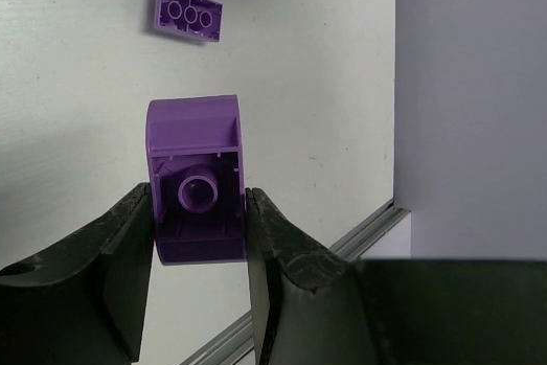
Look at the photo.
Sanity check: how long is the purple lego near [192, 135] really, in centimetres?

5.7 centimeters

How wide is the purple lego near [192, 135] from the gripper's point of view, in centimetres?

3.2 centimeters

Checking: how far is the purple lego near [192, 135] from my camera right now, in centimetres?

13.6 centimeters

